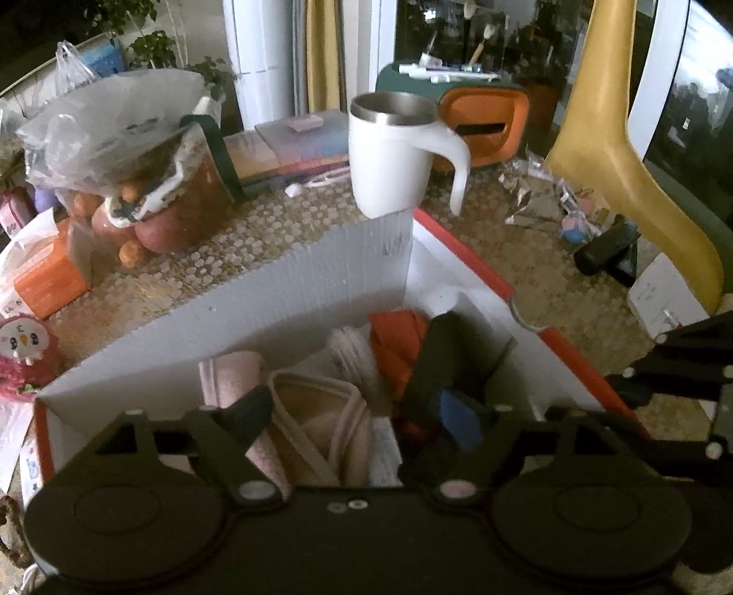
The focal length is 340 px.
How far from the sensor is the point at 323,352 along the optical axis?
0.256 m

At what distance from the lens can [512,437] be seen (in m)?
0.078

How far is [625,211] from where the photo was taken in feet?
2.069

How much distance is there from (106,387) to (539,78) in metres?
3.079

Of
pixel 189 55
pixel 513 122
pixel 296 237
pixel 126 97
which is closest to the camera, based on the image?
pixel 126 97

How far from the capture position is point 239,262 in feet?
1.082

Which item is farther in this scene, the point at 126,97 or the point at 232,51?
the point at 232,51

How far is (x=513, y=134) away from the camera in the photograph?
410 millimetres

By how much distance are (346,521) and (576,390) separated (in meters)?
0.150

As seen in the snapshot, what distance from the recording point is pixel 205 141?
27.6 cm

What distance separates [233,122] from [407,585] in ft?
5.977

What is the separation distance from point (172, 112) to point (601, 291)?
19.14 inches

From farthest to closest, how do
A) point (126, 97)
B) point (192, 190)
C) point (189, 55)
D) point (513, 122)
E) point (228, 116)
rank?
1. point (228, 116)
2. point (189, 55)
3. point (513, 122)
4. point (192, 190)
5. point (126, 97)

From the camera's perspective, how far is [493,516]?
0.050 metres

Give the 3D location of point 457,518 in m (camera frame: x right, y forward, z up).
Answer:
(0.018, 0.052, -0.037)

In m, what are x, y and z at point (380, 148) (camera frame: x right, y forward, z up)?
(0.020, 0.292, 0.153)

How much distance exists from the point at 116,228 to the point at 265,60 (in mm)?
1326

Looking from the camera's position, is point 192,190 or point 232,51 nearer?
point 192,190

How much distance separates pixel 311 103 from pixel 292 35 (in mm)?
347

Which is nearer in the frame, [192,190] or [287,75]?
[192,190]

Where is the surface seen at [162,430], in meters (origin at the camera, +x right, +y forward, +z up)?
(-0.054, 0.078, -0.032)

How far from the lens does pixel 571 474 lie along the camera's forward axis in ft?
0.187

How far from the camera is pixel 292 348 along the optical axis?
9.35 inches
